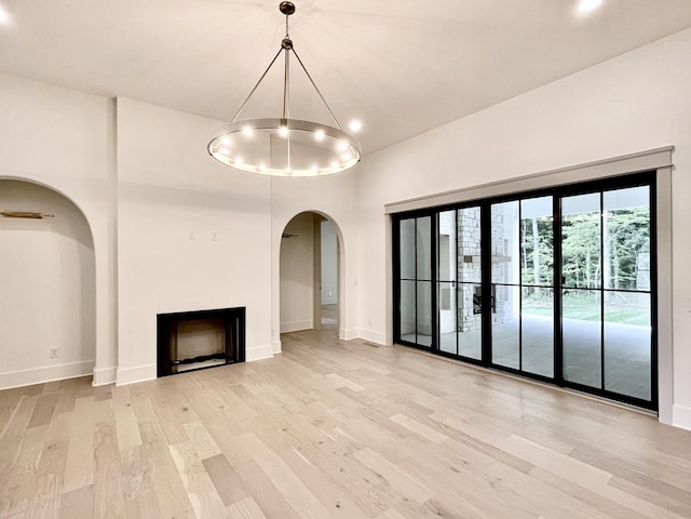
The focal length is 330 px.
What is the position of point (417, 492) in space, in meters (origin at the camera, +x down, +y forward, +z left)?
(1.47, 2.11, -0.45)

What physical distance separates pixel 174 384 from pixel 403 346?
349 centimetres

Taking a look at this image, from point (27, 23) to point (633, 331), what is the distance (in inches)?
242

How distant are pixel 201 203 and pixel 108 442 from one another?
9.61 ft

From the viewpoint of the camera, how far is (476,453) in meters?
2.53

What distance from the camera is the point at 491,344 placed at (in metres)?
4.43

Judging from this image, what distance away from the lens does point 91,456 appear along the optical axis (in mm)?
2514

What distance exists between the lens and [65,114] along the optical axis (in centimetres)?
389

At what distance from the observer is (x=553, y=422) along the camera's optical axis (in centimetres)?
299

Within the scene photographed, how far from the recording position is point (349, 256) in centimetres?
629

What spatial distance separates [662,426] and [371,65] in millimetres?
4253

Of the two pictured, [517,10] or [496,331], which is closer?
[517,10]

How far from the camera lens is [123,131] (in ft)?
13.3

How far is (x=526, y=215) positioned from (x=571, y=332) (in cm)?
142

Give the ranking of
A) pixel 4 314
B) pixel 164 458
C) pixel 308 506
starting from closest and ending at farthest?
pixel 308 506 < pixel 164 458 < pixel 4 314

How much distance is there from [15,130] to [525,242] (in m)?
5.93

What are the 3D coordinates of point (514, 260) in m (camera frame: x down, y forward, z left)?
(0.01, 4.19, -2.12)

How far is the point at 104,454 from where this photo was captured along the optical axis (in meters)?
2.54

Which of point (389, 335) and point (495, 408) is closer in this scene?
point (495, 408)

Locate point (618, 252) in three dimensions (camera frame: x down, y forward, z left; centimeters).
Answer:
(-7, 336, -274)

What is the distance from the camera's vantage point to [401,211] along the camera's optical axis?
220 inches

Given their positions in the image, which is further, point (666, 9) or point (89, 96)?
point (89, 96)

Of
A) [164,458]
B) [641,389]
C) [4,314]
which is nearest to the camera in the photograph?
[164,458]
